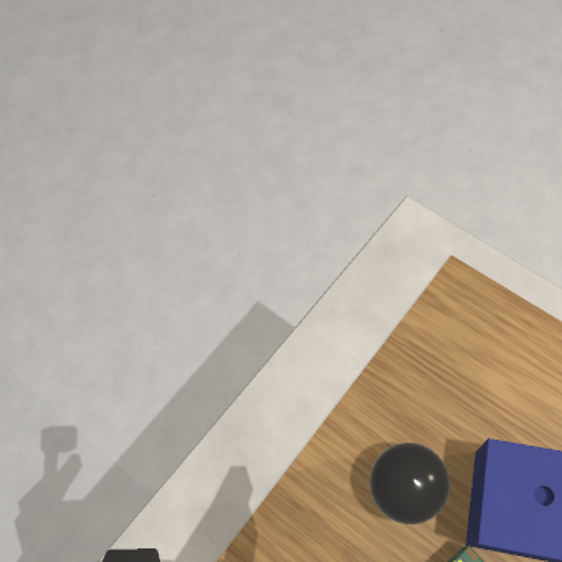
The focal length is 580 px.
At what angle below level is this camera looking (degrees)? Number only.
62
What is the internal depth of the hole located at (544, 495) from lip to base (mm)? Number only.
8
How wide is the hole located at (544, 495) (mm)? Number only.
12
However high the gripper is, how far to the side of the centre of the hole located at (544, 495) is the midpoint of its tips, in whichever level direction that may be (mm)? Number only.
113
